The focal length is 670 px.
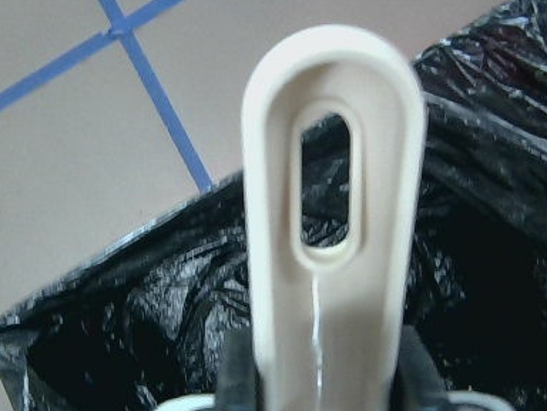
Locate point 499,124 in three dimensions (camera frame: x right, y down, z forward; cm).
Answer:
(10.4, -3.7, 30.6)

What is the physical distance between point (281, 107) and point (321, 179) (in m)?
0.252

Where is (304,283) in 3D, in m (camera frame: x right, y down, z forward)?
(0.007, 0.017, 0.143)

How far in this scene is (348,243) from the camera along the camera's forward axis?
145 millimetres

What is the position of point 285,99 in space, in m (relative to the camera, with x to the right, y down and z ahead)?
(0.002, -0.019, 0.121)

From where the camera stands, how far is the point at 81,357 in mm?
372

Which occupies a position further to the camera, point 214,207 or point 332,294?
point 214,207

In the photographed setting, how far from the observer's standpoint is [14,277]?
0.445 meters

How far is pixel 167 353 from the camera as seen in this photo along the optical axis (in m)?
0.420

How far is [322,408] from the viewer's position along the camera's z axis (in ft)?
0.511

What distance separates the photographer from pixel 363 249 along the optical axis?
0.456 ft

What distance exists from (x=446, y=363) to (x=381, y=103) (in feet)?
1.023

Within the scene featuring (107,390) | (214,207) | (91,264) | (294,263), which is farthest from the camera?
(107,390)

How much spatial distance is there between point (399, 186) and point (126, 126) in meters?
0.328

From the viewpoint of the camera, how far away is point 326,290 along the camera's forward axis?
0.471 feet

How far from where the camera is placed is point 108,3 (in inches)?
16.72

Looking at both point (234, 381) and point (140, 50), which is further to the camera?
point (140, 50)

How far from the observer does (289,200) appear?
5.28 inches

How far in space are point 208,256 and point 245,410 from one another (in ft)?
0.959

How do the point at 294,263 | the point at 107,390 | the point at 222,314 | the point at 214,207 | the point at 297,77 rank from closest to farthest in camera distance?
the point at 297,77
the point at 294,263
the point at 214,207
the point at 107,390
the point at 222,314

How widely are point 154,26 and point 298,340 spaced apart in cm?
32.0

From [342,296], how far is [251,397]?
0.107 feet
